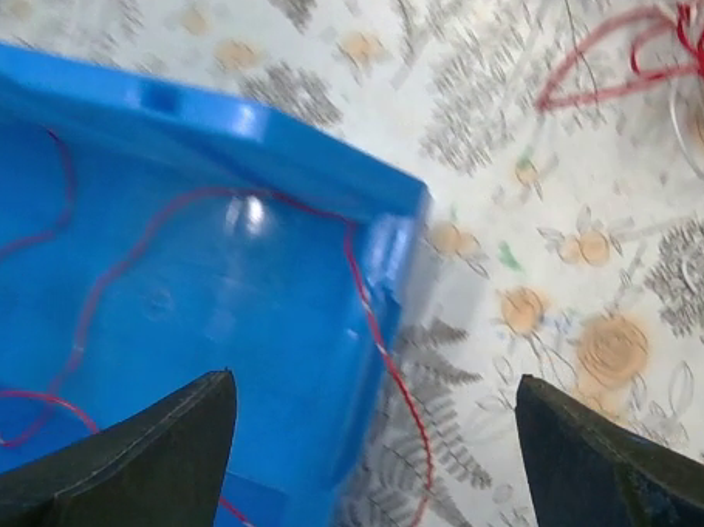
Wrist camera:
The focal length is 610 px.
lateral move to align with the blue tray at pixel [285, 156] - Left 2.5 centimetres
depth reading for the blue tray at pixel [285, 156] - 16.5 centimetres
